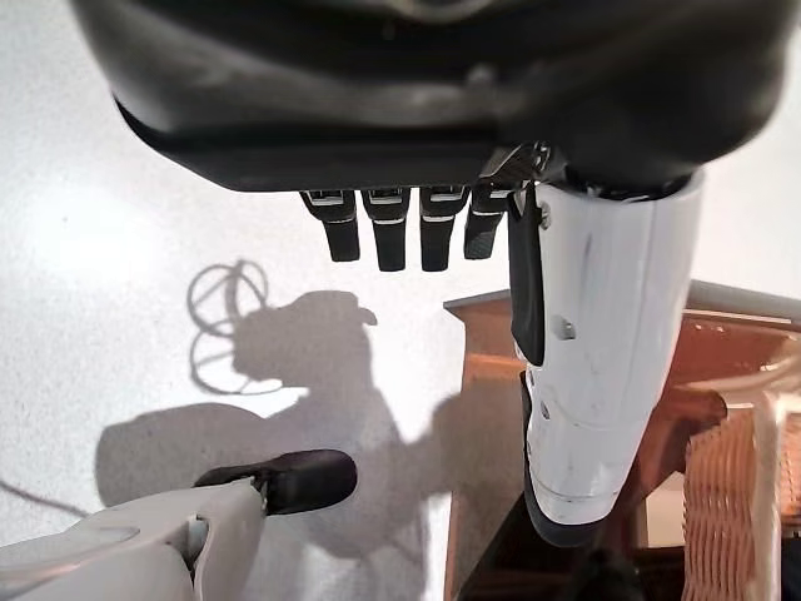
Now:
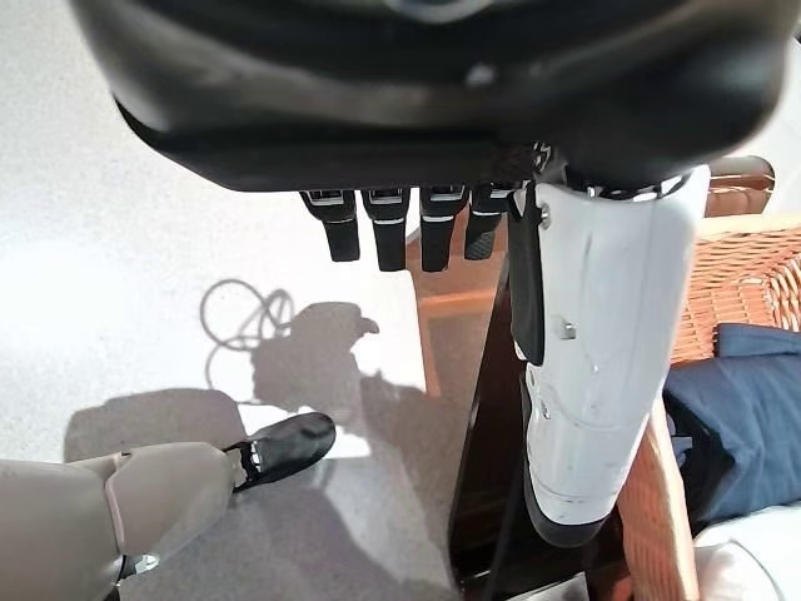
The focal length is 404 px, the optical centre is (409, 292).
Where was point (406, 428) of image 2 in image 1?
[426, 488]
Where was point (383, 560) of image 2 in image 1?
out of view
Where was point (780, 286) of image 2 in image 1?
out of view
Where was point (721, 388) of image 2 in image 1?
out of view
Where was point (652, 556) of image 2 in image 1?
out of view
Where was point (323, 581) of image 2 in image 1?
out of view
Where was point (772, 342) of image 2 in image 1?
out of view
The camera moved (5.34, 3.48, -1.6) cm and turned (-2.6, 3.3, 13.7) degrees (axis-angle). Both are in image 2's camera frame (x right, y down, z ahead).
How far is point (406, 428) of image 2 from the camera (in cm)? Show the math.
Match in image 1: (426, 488)
Lens distortion: small
Corrected for the turn = (426, 488) rotated by (2.6, -3.3, -13.7) degrees = (446, 459)
Shift in x = 446 - 406 = 40 px
Pixels from centre = 446 - 409 = 37 px
Depth = (focal length * move right - pixels from centre * move ahead) / shift = (404 * 5.34 - 37 * (-1.6)) / 40 = (2157.36 - (-59.2)) / 40 = 2216.56 / 40 = 55.4 cm
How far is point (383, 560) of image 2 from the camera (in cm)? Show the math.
Match in image 1: out of view, so can't triangulate
Estimated depth ~ 50.1 cm
